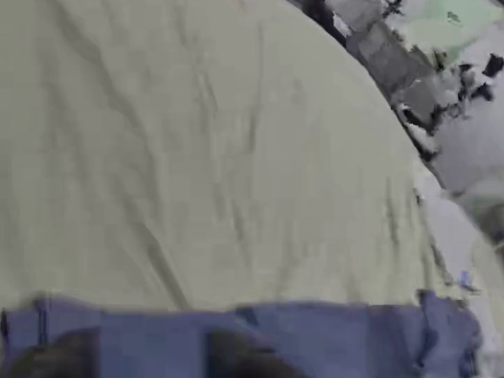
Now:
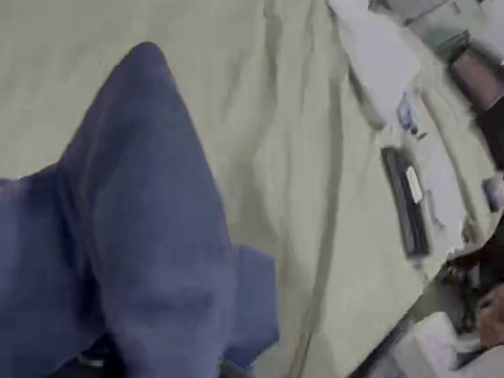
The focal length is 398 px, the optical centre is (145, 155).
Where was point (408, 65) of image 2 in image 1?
[469, 239]
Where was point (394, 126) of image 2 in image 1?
[457, 285]
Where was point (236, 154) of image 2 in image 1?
[390, 293]
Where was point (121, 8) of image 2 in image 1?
[337, 197]
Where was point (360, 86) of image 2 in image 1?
[437, 254]
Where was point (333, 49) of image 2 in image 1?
[421, 226]
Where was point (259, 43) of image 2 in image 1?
[391, 224]
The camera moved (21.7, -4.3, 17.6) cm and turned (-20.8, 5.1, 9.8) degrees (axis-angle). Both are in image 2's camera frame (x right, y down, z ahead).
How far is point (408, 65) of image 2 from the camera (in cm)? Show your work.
Match in image 1: (469, 239)
Lens distortion: too large to triangulate
Depth by eye ≈ 72.3 cm
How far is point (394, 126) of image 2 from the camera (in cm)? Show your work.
Match in image 1: (457, 285)
Lens distortion: too large to triangulate
Depth by eye ≈ 56.0 cm
